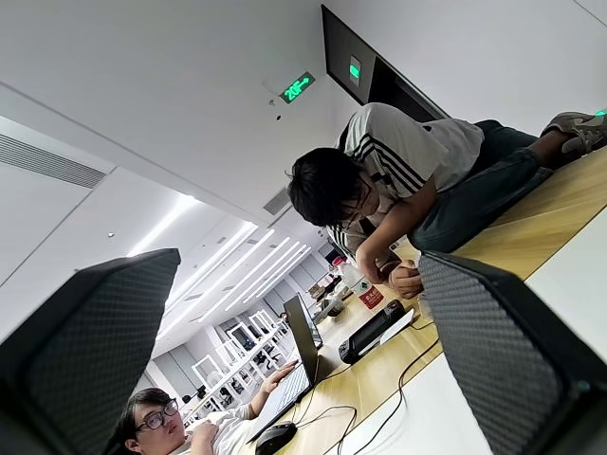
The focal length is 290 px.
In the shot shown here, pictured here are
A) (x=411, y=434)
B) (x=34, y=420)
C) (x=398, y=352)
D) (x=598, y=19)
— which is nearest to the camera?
(x=34, y=420)

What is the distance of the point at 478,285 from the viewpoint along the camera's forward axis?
6.3 centimetres

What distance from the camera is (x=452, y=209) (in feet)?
2.62

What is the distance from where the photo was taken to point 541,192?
2.212 ft

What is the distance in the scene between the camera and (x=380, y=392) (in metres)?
0.47

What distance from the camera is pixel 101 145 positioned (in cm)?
205.7

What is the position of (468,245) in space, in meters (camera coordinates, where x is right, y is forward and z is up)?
(0.436, 0.766, -0.009)

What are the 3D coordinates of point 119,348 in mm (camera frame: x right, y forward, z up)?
(-42, 66, -24)

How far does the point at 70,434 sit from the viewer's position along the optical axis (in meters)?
0.05

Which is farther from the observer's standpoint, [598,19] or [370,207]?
[598,19]

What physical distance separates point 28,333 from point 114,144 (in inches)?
101.75

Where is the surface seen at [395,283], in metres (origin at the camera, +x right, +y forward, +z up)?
(0.238, 0.754, -0.108)

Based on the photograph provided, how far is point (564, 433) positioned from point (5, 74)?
2.28 meters

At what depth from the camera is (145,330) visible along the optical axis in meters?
0.07

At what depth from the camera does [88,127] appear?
191.1cm

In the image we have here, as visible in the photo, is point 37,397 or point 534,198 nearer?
point 37,397

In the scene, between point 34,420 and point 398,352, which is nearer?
point 34,420

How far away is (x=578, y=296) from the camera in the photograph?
30.8 cm

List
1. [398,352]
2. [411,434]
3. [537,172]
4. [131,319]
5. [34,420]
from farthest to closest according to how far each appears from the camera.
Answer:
[537,172] → [398,352] → [411,434] → [131,319] → [34,420]

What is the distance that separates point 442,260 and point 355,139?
0.80 meters

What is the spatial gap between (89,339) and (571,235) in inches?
22.32

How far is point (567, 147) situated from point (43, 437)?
1.03m

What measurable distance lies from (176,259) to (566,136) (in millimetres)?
1016
